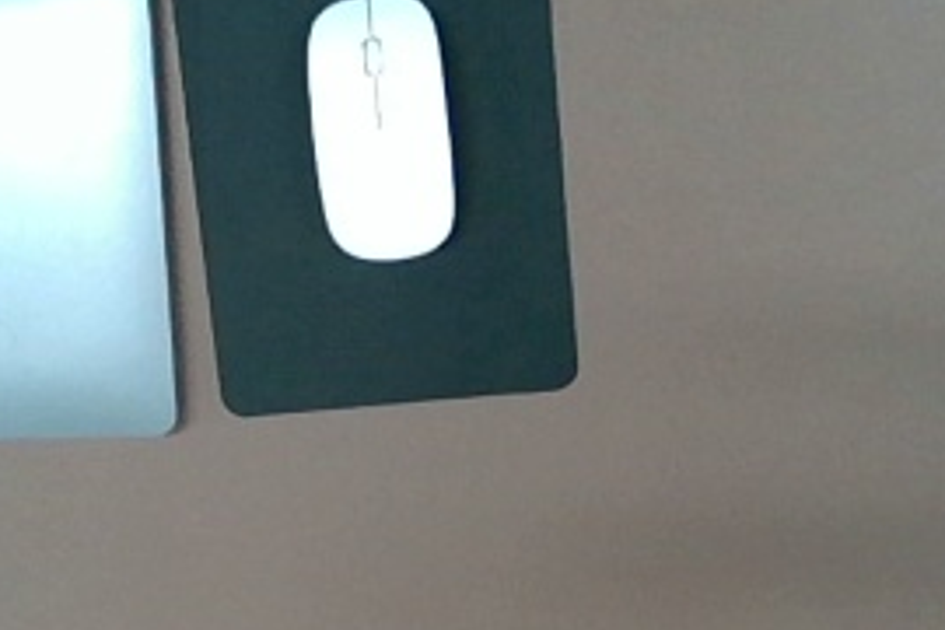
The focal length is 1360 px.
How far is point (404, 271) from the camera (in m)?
0.611
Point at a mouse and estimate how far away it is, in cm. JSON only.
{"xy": [383, 134], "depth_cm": 58.4}
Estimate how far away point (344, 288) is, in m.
0.614
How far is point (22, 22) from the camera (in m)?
0.588
